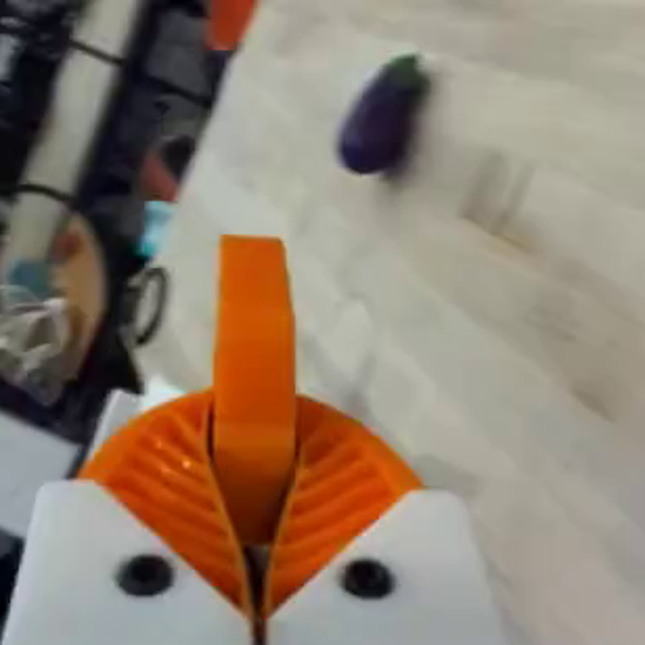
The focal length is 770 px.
Tell me the actual length of the vegetable near (380, 124). (in centimeters) Number only. -> 8.9
Tell me how wide the vegetable near (380, 124) is. (in centimeters) Number only. -> 4.4
distance from camera to the vegetable near (380, 124)? (in centimeters) Number only. -> 54.1
